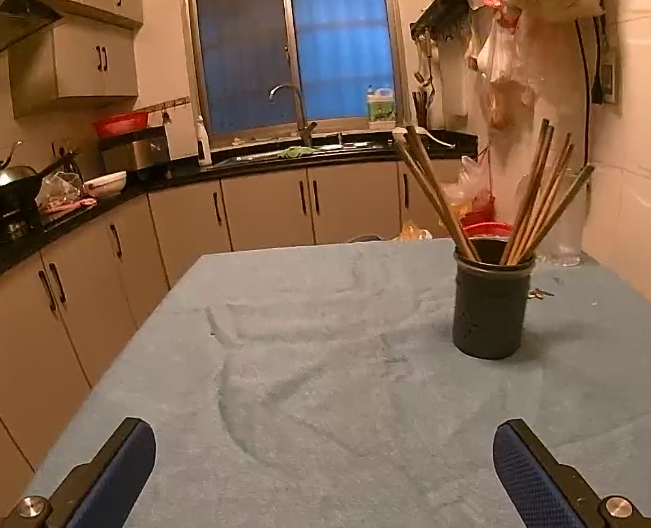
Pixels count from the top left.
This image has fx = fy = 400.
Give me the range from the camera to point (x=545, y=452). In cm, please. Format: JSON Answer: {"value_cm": 8.1}
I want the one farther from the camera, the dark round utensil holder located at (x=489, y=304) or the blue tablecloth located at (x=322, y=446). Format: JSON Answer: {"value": "dark round utensil holder"}
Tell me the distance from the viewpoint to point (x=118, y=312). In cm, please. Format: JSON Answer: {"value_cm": 136.4}
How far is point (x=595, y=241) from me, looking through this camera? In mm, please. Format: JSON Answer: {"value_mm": 738}
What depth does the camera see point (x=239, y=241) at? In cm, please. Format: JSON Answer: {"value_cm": 172.6}
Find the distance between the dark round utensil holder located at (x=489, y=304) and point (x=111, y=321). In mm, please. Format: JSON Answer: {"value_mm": 1348}
